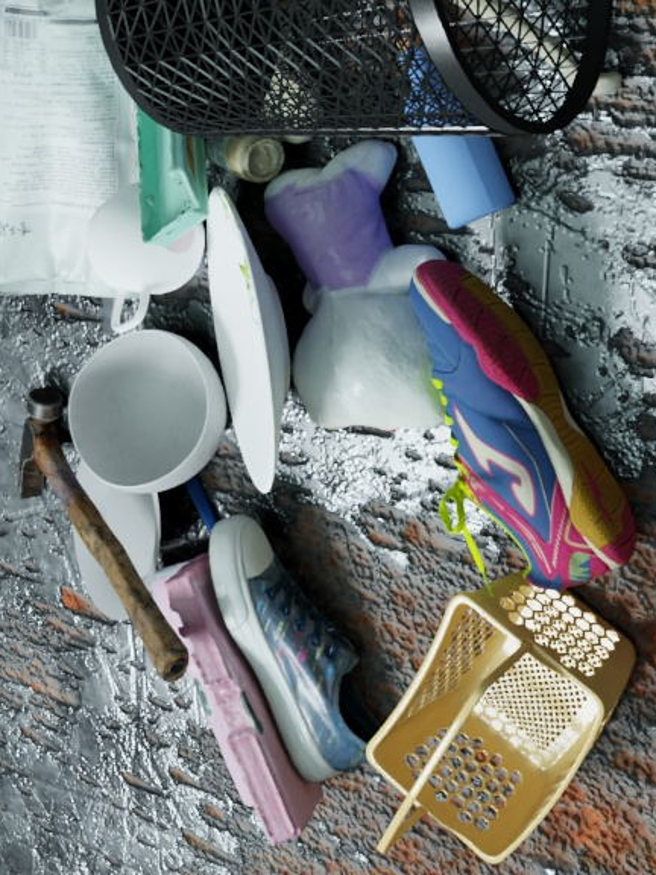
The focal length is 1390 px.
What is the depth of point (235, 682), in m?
1.15
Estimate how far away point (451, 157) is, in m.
0.91
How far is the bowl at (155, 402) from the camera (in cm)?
115.9
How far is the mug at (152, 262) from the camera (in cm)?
110.3
